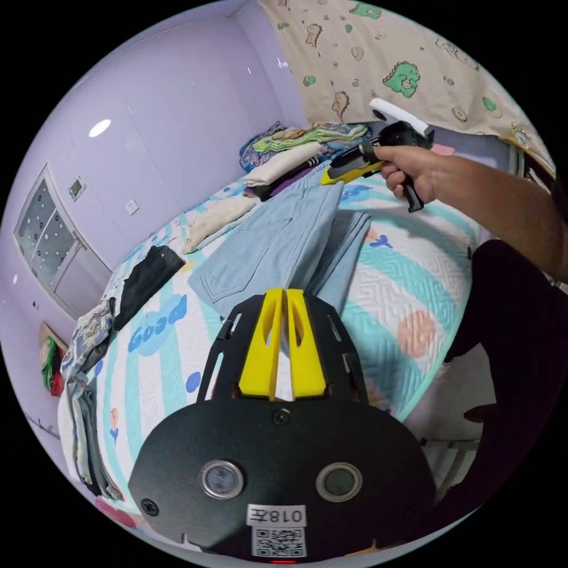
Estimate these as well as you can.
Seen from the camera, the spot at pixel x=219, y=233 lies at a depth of 64.8 centimeters.
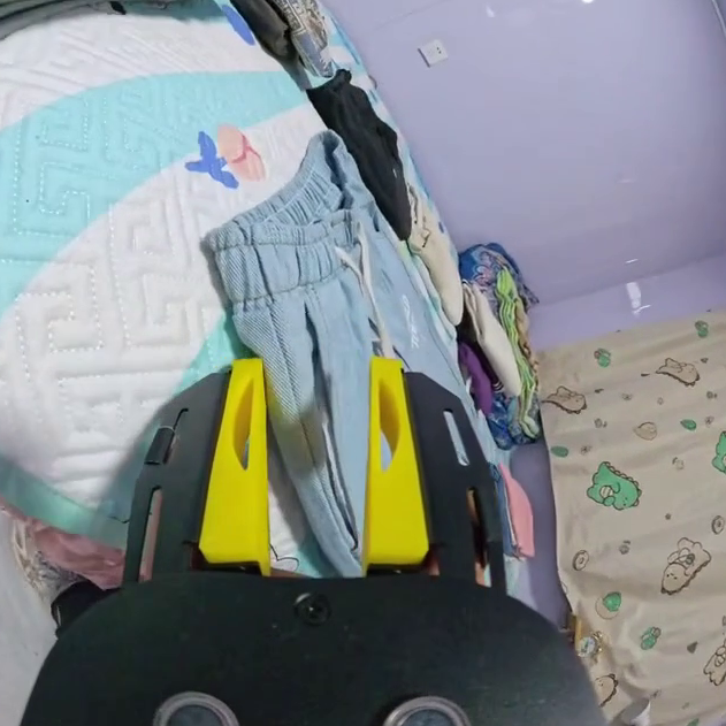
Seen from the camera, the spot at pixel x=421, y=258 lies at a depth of 87.3 centimeters.
